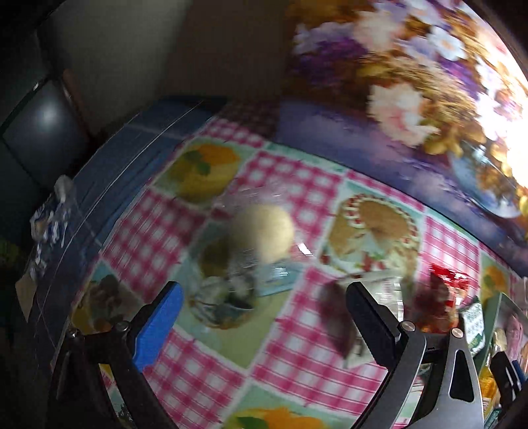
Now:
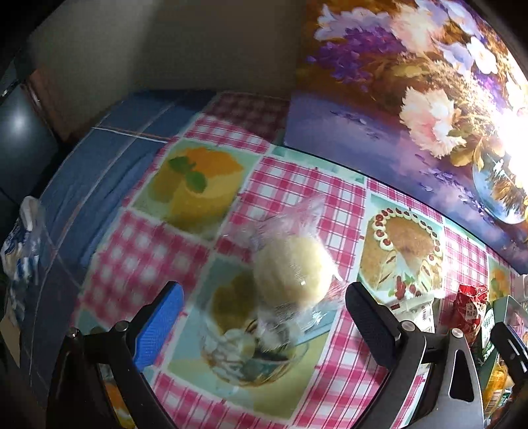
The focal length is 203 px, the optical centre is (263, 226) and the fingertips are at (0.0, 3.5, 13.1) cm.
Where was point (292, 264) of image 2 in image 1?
[259, 228]
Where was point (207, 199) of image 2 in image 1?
[210, 181]
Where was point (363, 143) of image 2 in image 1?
[340, 137]
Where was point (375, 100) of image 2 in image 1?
[347, 100]
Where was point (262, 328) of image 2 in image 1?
[235, 278]
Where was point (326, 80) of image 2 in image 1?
[305, 87]
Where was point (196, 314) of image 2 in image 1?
[188, 263]
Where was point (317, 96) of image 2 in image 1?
[300, 100]
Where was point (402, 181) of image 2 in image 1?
[379, 171]
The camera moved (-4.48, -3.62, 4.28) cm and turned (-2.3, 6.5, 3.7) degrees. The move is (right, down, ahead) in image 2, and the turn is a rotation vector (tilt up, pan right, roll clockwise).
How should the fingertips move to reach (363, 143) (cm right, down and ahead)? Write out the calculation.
In image 1: (340, 137)
Lens distortion: too large to triangulate
Depth: about 18.6 cm
Right of the camera: about 10.8 cm
Down from the camera: about -9.0 cm
From the fingertips = (right, down, depth) - fingertips = (10.8, -9.0, 18.6) - (0.0, 3.5, 13.1) = (10.8, -12.5, 5.5) cm
Would the fingertips close on that exact spot? no
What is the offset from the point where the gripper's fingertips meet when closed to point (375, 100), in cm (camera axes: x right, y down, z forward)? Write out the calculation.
In image 1: (347, 100)
Lens distortion: too large to triangulate
Depth: about 14.8 cm
Right of the camera: about 11.0 cm
Down from the camera: about -12.4 cm
From the fingertips = (right, down, depth) - fingertips = (11.0, -12.4, 14.8) - (0.0, 3.5, 13.1) = (11.0, -15.9, 1.7) cm
Would the fingertips close on that exact spot? no
